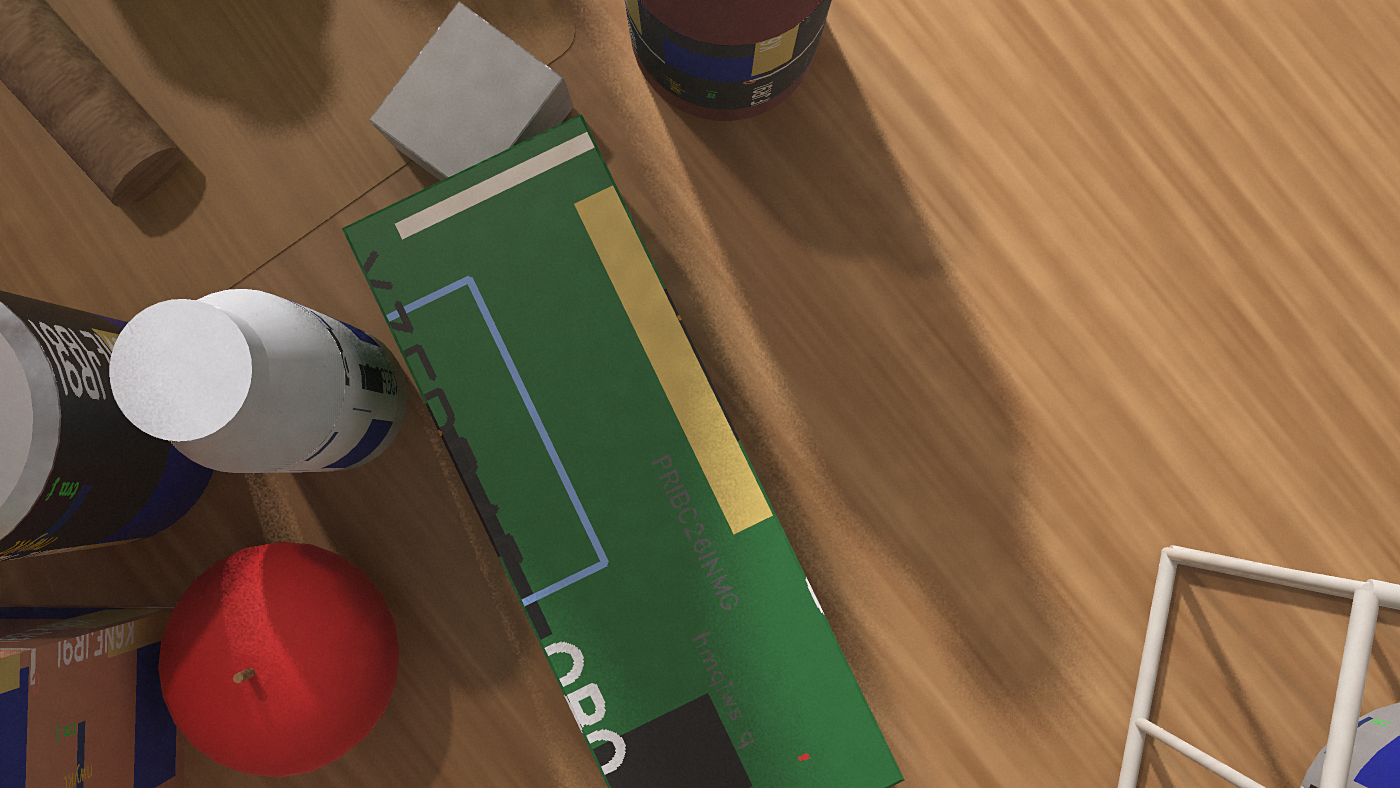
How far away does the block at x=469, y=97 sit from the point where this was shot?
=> Approx. 42.1 cm
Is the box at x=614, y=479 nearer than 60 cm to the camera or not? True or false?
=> True
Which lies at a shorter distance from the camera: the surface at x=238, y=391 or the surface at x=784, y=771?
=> The surface at x=238, y=391
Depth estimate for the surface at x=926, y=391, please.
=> Approx. 45.2 cm
